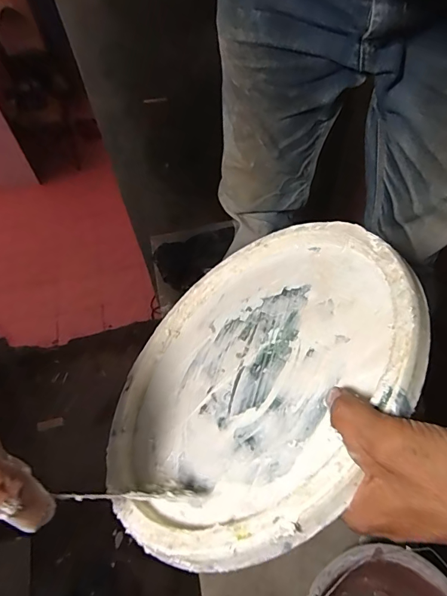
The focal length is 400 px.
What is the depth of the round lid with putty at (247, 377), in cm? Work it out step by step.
Opposite edges: (378, 237), (153, 557)
Actual size ≈ 33.0 cm
Size in the image = √((378 - 153)² + (557 - 237)²) = 391 px
Distance from the camera = focal length · actual size / size in the image = 400 · 33.0 / 391 = 33.8 cm
